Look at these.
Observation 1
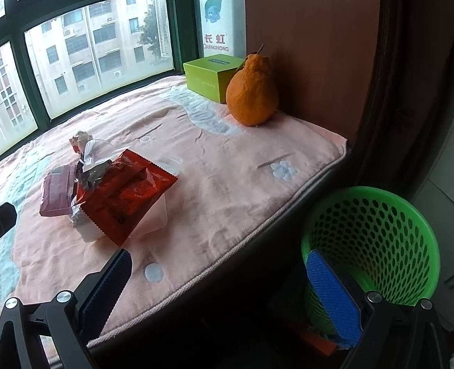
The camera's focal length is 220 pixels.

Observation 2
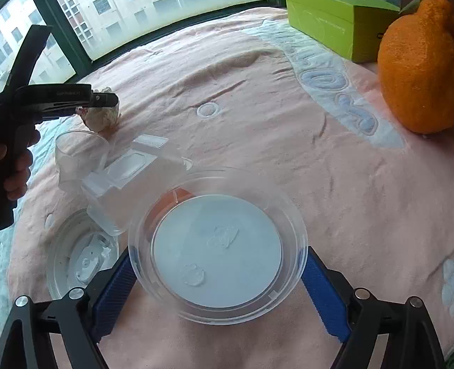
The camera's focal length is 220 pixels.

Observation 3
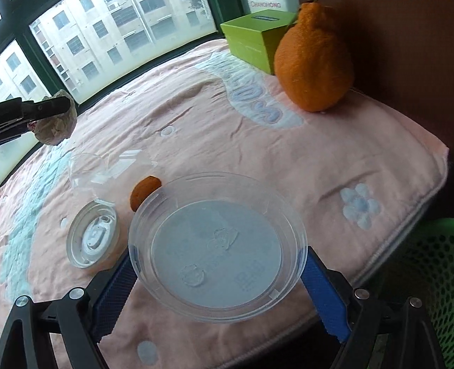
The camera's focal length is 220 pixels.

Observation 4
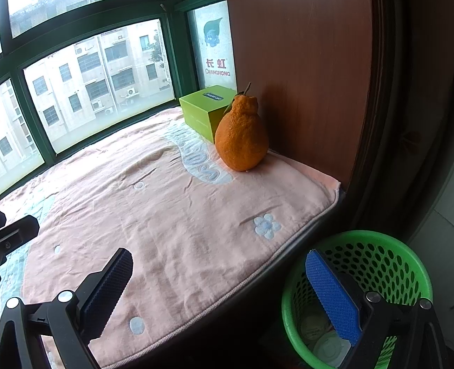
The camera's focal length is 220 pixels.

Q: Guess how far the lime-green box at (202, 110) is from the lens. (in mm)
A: 500 millimetres
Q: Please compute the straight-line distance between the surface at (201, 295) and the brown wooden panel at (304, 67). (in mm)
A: 370 millimetres
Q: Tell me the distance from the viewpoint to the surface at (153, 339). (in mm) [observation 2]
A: 109 millimetres
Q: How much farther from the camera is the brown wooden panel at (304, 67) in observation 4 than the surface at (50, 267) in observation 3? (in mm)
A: 76 millimetres
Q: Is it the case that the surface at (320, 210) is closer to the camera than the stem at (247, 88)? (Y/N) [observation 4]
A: Y
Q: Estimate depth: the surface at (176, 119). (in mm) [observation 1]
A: 479 millimetres
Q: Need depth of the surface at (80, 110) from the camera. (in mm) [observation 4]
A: 642 millimetres
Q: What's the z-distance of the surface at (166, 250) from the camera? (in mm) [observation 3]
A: 114 millimetres
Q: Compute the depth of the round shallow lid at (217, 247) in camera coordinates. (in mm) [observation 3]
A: 115 millimetres
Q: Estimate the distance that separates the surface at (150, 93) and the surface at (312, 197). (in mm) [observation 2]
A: 255 millimetres
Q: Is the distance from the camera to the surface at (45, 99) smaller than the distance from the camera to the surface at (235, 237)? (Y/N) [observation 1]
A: N
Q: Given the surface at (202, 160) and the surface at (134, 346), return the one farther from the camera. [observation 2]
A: the surface at (202, 160)
